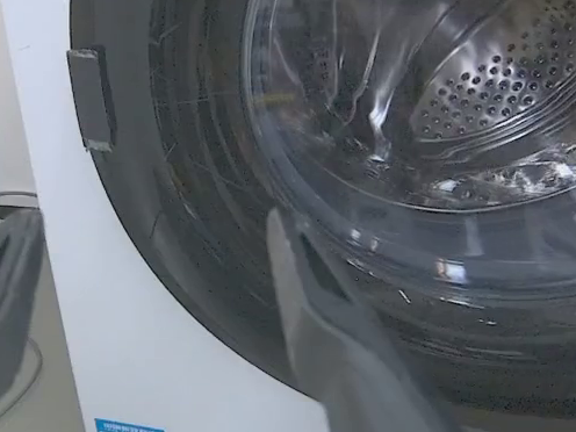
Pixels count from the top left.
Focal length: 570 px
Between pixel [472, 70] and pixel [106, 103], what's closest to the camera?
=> Pixel [106, 103]
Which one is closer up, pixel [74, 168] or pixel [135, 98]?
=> Pixel [135, 98]
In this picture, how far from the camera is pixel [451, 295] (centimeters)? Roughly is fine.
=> 41 centimetres
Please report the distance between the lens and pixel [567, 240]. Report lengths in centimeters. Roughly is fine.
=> 40 centimetres
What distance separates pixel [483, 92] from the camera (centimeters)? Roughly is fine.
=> 38 centimetres
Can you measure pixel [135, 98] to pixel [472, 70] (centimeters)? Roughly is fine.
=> 21 centimetres
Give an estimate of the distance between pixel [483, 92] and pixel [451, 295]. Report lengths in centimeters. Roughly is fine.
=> 13 centimetres
